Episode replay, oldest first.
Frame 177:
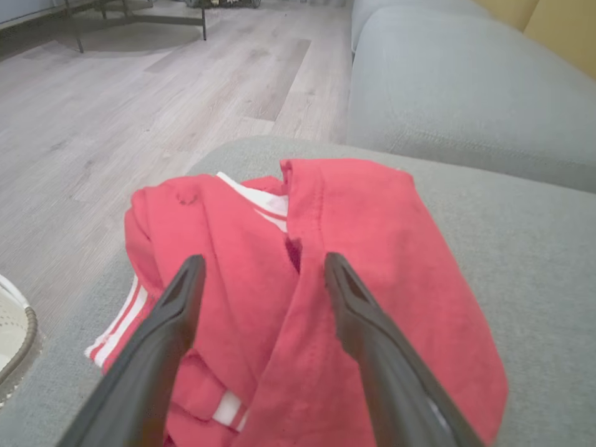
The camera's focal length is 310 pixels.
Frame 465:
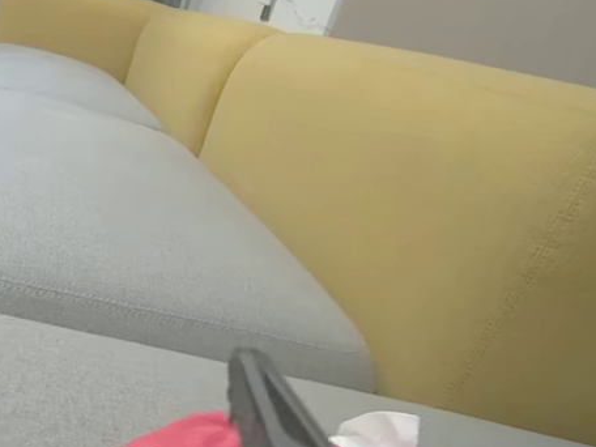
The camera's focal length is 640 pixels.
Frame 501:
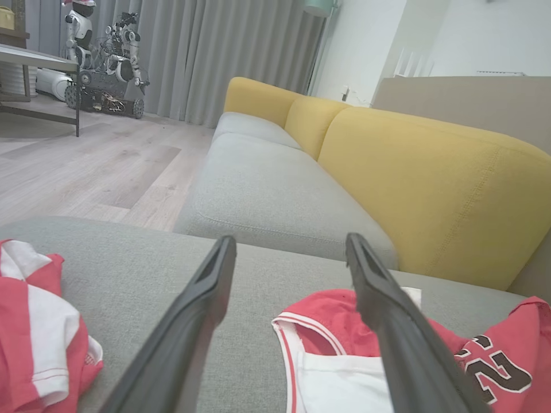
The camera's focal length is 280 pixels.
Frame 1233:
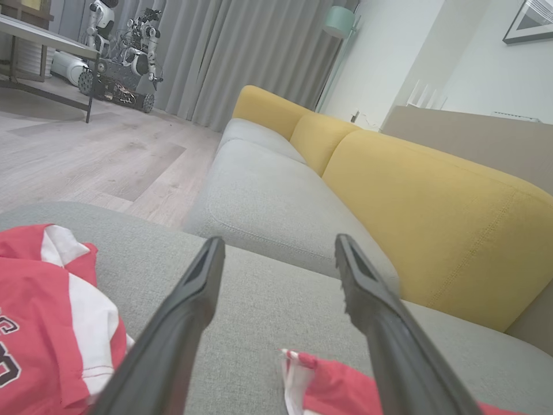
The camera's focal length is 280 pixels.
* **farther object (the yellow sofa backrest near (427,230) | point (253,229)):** The yellow sofa backrest near (427,230)
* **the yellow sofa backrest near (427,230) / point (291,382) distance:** 68 cm
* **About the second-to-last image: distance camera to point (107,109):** 281 cm
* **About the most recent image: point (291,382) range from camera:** 23 cm
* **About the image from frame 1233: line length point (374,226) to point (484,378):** 66 cm
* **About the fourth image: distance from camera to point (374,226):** 100 cm
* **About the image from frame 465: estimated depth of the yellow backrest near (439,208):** 86 cm
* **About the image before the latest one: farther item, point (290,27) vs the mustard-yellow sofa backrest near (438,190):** Point (290,27)
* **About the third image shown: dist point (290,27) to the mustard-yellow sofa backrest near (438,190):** 332 cm
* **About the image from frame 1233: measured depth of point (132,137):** 203 cm
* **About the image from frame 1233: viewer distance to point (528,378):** 41 cm
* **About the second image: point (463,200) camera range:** 84 cm
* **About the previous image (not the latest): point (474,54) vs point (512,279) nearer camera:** Point (512,279)
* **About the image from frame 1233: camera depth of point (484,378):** 36 cm
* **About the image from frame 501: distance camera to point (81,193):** 125 cm
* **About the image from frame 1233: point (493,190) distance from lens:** 66 cm
